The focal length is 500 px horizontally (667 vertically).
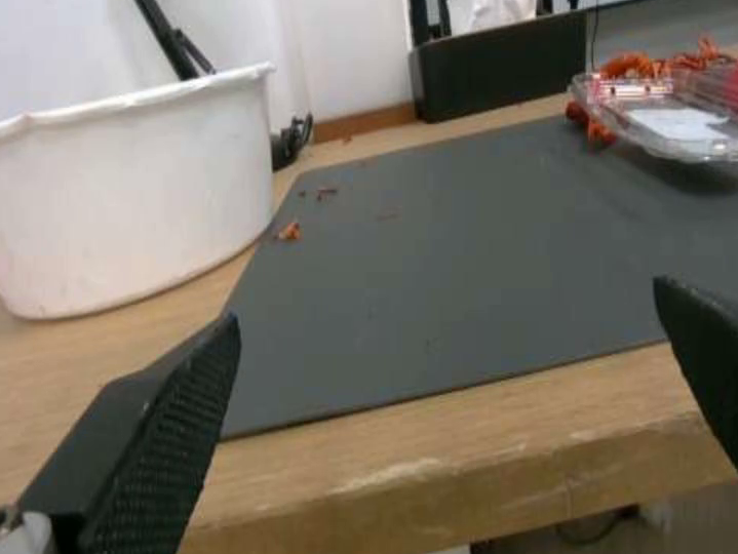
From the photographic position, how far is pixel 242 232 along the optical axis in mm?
356

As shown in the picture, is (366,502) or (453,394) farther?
(453,394)

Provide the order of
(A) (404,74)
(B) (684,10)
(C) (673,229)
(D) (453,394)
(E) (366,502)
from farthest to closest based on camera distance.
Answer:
1. (B) (684,10)
2. (A) (404,74)
3. (C) (673,229)
4. (D) (453,394)
5. (E) (366,502)

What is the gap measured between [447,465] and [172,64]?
58.8cm

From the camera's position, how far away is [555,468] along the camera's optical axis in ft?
0.471

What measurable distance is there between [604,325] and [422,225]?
5.94 inches

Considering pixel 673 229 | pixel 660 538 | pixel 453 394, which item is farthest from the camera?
pixel 660 538

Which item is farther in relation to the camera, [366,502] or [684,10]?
[684,10]

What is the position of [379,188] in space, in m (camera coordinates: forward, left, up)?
(0.422, -0.009, 0.056)

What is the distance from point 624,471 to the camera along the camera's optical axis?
0.466 feet

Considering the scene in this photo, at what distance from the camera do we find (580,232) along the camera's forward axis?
25.1cm

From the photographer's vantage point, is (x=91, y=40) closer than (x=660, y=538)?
Yes

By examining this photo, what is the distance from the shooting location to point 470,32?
62.5 cm

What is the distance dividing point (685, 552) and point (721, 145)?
97.3cm

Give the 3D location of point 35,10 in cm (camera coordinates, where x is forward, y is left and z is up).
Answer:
(72.1, 46.5, 28.0)

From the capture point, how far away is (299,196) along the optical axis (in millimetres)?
459

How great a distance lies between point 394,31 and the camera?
0.694 metres

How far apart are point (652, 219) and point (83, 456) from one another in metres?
0.252

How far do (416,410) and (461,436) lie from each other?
20 mm

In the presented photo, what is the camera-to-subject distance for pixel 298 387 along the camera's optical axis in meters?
0.198

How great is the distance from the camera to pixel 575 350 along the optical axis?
0.172 meters

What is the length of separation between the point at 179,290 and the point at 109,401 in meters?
0.248

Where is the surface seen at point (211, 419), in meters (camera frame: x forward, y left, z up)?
(0.108, 0.033, -0.022)
